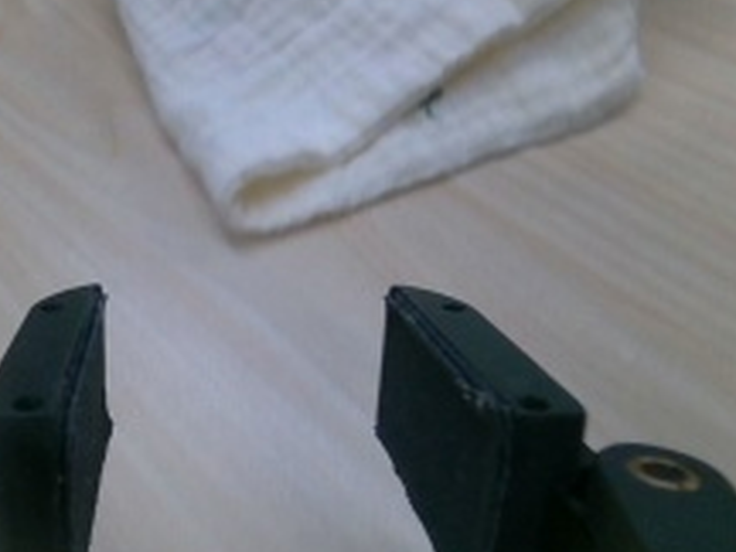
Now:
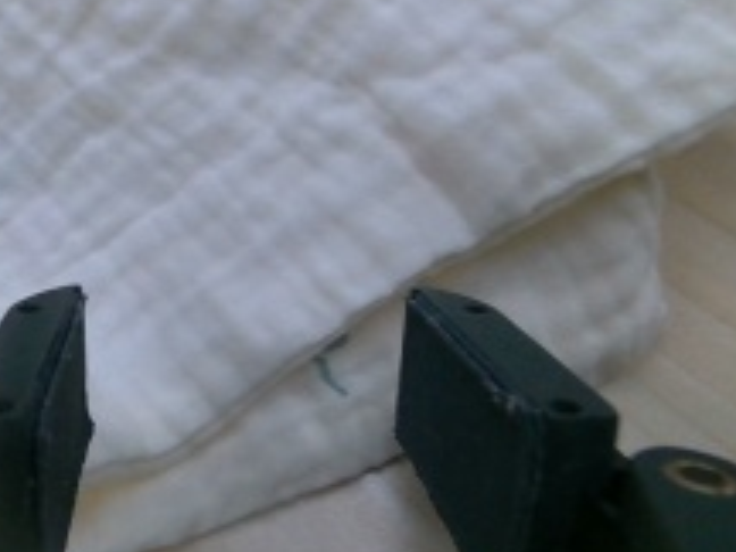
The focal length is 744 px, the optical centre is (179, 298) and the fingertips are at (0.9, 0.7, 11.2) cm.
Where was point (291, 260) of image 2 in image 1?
[408, 43]
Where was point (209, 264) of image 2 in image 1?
[352, 53]
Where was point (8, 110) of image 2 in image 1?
out of view
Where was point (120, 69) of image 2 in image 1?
out of view
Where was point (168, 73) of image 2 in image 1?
out of view
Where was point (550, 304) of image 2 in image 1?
[569, 67]
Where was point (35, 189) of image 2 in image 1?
[233, 18]
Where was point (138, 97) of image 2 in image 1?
out of view
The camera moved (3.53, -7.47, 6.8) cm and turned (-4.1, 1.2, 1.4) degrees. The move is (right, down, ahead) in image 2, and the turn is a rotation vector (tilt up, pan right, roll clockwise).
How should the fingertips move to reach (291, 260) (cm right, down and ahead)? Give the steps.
Same point in image 1: (408, 43)
Lens distortion: small
Corrected for the turn = (408, 43) rotated by (4.1, -1.2, -1.4) degrees = (390, -22)
Disparity in y = -22 - 260 = -282 px
Pixels from centre = -22 - 298 = -320 px
Depth = (focal length × move down - pixels from centre × move ahead) / disparity = (744 × (-7.47) - (-320) × 6.8) / (-282) = (-5557.68 - (-2176)) / (-282) = -3381.68 / (-282) = 12.0 cm
Right of the camera = (x - centre x) × depth / focal length = (291 - 179) × 12.0 / 744 = 1.8 cm
Down from the camera = (y - centre y) × depth / focal length = (260 - 298) × 12.0 / 744 = -0.6 cm
Offset = (right, down, depth) - fingertips = (1.8, -0.6, 12.0) - (0.9, 0.7, 11.2) = (0.9, -1.3, 0.8) cm
Between the fingers? maybe
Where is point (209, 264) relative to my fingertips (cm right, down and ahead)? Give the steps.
Same point in image 1: (352, 53)
Lens distortion: small
Corrected for the turn = (352, 53) rotated by (4.1, -1.2, -1.4) degrees = (333, -10)
Disparity in y = -10 - 264 = -274 px
Pixels from centre = -10 - 298 = -308 px
Depth = (focal length × move down - pixels from centre × move ahead) / disparity = (744 × (-7.47) - (-308) × 6.8) / (-274) = (-5557.68 - (-2094.4)) / (-274) = -3463.28 / (-274) = 12.6 cm
Right of the camera = (x - centre x) × depth / focal length = (209 - 179) × 12.6 / 744 = 0.5 cm
Down from the camera = (y - centre y) × depth / focal length = (264 - 298) × 12.6 / 744 = -0.6 cm
Offset = (right, down, depth) - fingertips = (0.5, -0.6, 12.6) - (0.9, 0.7, 11.2) = (-0.4, -1.3, 1.4) cm
Between the fingers? no
